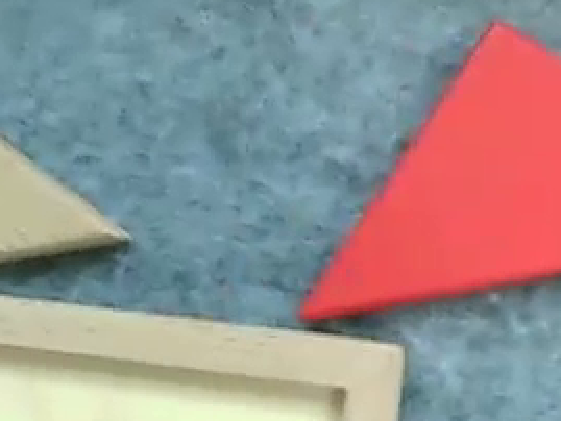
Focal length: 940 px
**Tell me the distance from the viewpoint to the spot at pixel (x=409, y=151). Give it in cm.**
18.2 cm.

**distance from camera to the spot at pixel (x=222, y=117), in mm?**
197 mm.

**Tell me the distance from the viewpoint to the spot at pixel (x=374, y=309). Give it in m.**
0.183 m.

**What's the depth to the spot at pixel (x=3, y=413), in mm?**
197 mm.

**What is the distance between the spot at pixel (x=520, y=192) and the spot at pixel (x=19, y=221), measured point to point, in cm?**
9.8 cm.

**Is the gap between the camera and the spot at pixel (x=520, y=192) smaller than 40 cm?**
Yes.

